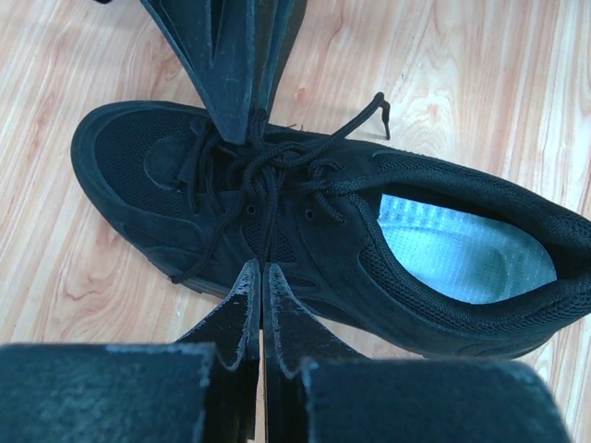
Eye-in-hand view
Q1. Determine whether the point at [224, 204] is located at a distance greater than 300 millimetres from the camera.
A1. No.

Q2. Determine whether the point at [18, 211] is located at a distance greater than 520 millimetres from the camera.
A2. No.

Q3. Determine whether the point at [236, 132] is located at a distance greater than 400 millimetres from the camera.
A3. No.

